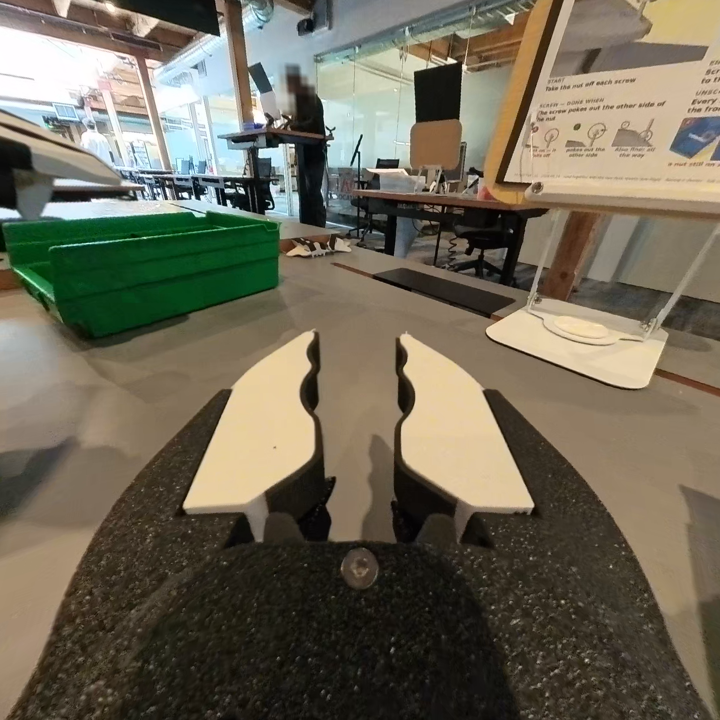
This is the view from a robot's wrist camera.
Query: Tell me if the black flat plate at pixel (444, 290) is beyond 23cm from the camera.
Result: Yes
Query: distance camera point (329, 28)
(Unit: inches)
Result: Approximately 172.2in.
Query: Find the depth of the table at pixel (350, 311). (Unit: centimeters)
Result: Close to 44.7cm.
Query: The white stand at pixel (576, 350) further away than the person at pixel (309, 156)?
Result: No
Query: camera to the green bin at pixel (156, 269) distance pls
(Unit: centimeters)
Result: Approximately 35.3cm.
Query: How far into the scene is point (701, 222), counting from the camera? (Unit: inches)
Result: I'd estimate 99.7in.
